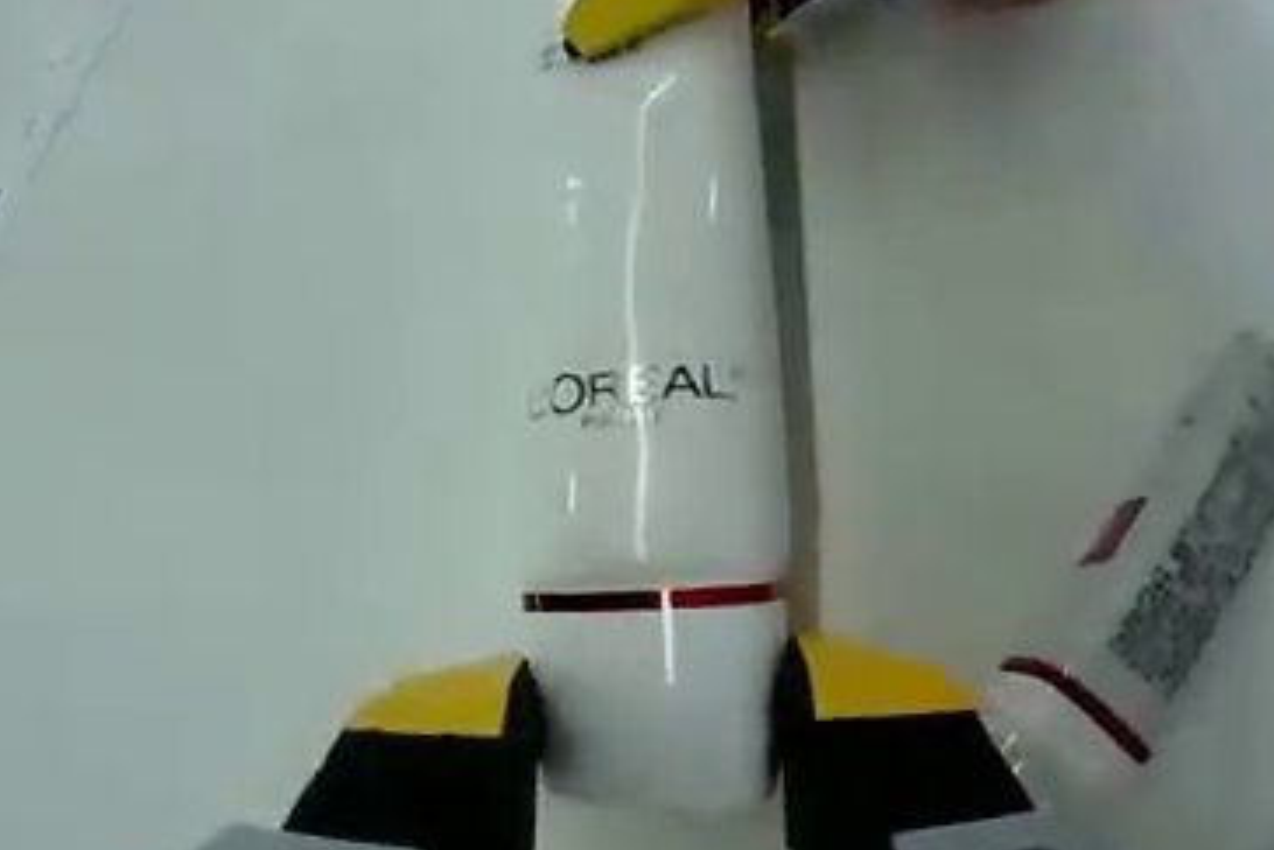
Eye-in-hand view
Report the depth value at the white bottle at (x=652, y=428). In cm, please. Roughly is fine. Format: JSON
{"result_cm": 11}
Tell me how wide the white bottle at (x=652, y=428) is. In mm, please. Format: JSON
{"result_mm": 43}
